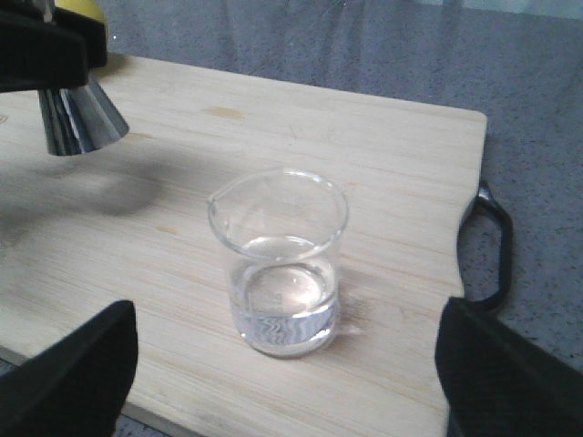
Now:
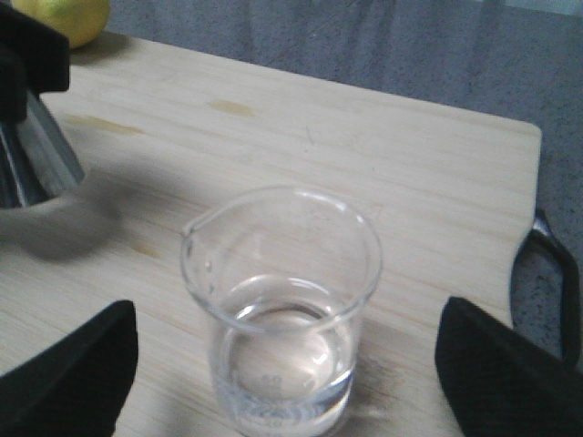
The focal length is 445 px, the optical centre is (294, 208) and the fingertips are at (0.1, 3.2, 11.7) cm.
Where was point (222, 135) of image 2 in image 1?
[218, 136]
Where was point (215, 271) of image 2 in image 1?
[231, 229]
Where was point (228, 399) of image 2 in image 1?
[245, 323]
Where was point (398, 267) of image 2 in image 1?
[369, 229]
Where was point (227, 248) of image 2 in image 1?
[238, 214]
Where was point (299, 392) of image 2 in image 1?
[296, 312]
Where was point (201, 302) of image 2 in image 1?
[228, 244]
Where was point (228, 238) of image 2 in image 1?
[238, 207]
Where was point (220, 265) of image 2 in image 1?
[234, 226]
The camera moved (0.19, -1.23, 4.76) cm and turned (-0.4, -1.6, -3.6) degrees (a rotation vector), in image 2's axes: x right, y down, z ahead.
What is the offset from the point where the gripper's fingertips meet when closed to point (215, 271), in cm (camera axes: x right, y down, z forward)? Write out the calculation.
Same point in image 1: (231, 229)
Lens distortion: small
Without the rotation = (231, 229) rotated by (0.4, 1.6, 3.6) degrees = (243, 222)
Parallax in y = 222 - 271 = -49 px
Pixels from centre = 222 - 208 = 14 px
Depth = (focal length * move down - pixels from centre * move ahead) / parallax = (445 * (-1.23) - 14 * 4.76) / (-49) = (-547.35 - 66.64) / (-49) = -613.99 / (-49) = 12.5 cm
Right of the camera = (x - centre x) * depth / focal length = (215 - 294) * 12.5 / 445 = -2.2 cm
Down from the camera = (y - centre y) * depth / focal length = (271 - 208) * 12.5 / 445 = 1.8 cm
From the fingertips = (right, down, depth) - fingertips = (-2.2, 1.8, 12.5) - (0.1, 3.2, 11.7) = (-2.3, -1.4, 0.8) cm
Would closing now pinch that exact spot? maybe
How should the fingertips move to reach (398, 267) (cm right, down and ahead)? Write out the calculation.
Same point in image 1: (369, 229)
Lens distortion: small
Without the rotation = (369, 229) rotated by (0.4, 1.6, 3.6) degrees = (380, 231)
Parallax in y = 231 - 267 = -36 px
Pixels from centre = 231 - 208 = 23 px
Depth = (focal length * move down - pixels from centre * move ahead) / parallax = (445 * (-1.23) - 23 * 4.76) / (-36) = (-547.35 - 109.48) / (-36) = -656.83 / (-36) = 18.2 cm
Right of the camera = (x - centre x) * depth / focal length = (398 - 294) * 18.2 / 445 = 4.3 cm
Down from the camera = (y - centre y) * depth / focal length = (267 - 208) * 18.2 / 445 = 2.4 cm
From the fingertips = (right, down, depth) - fingertips = (4.3, 2.4, 18.2) - (0.1, 3.2, 11.7) = (4.2, -0.8, 6.5) cm
Would closing now pinch that exact spot? no
